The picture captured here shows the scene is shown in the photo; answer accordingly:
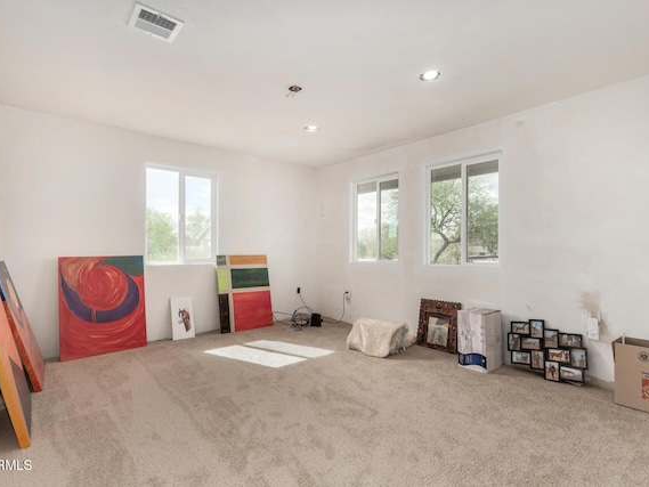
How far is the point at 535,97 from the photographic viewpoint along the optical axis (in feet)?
10.6

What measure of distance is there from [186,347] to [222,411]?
1.84m

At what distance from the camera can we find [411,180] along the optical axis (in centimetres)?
459

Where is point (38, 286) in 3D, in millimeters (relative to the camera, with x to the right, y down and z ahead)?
(-3011, 456, 3569)

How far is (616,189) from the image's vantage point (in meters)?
3.00

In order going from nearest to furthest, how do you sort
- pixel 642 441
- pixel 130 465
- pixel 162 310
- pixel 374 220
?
pixel 130 465
pixel 642 441
pixel 162 310
pixel 374 220

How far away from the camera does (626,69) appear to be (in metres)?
2.75

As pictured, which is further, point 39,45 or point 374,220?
point 374,220

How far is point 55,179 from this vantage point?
144 inches

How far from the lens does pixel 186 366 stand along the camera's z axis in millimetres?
3380

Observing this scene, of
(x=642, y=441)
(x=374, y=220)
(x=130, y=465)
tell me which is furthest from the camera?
(x=374, y=220)

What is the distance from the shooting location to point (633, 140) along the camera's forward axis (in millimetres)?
2926

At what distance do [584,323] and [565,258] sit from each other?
23.4 inches

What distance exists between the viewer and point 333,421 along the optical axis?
2346 mm

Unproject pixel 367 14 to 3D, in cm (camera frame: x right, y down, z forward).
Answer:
(26, -138, 209)

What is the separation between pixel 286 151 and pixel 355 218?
148cm

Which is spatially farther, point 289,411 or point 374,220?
point 374,220

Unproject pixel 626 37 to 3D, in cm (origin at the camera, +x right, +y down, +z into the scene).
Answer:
(197, -135, 232)

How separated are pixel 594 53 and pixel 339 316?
4.34 meters

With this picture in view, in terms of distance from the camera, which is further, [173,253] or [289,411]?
[173,253]

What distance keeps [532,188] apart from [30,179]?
5.12 m

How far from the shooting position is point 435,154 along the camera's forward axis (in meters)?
4.34

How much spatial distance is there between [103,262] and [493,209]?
14.6 feet
